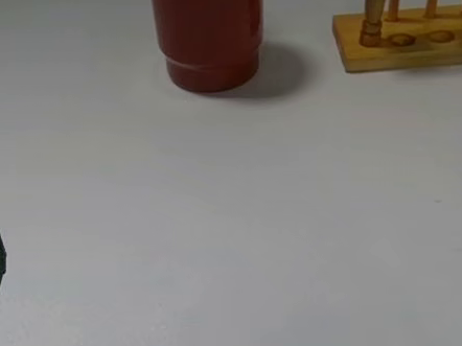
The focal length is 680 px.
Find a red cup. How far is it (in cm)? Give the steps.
Position in the image: (209, 4)
Endpoints: (155, 18), (261, 3)
Size in the image = sqrt((261 - 155)**2 + (18 - 3)**2) = 107 px
True size ~ 7.3 cm
Depth = focal length * true size / size in the image = 680 * 7.3 / 107 = 46.4 cm
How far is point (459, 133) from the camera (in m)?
0.44
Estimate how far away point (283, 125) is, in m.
0.45
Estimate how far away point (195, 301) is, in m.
0.36
